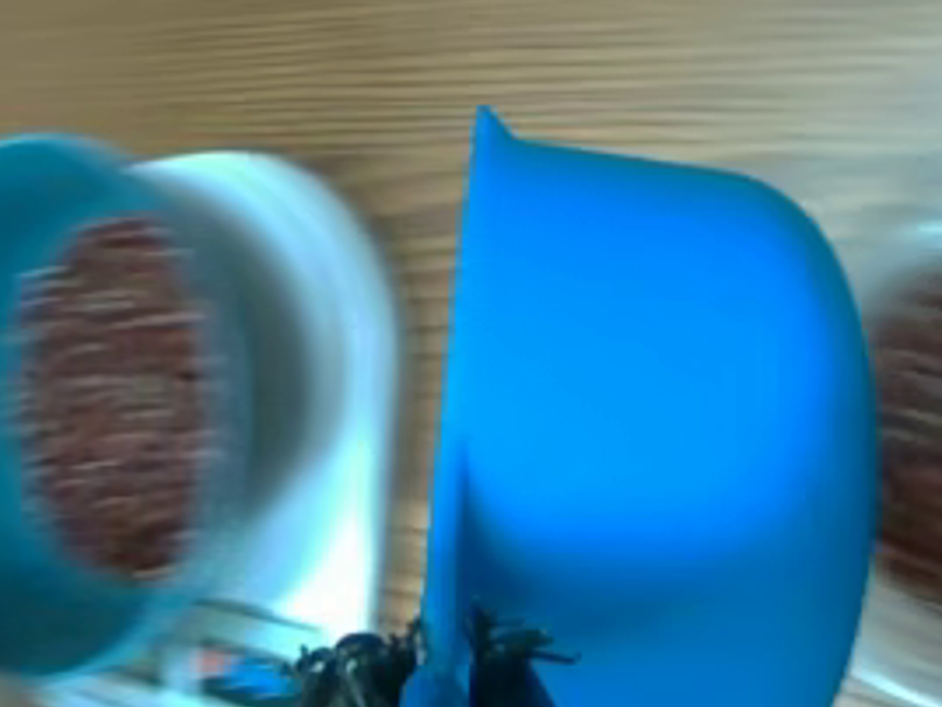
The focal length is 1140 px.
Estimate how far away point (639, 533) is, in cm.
11.1
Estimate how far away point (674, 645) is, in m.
0.11
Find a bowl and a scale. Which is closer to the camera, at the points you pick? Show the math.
Bowl: at (43, 617), depth ≈ 37.8 cm
Scale: at (201, 701), depth ≈ 41.7 cm
Comparison: 37.8 < 41.7
Closer: bowl
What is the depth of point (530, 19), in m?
0.39
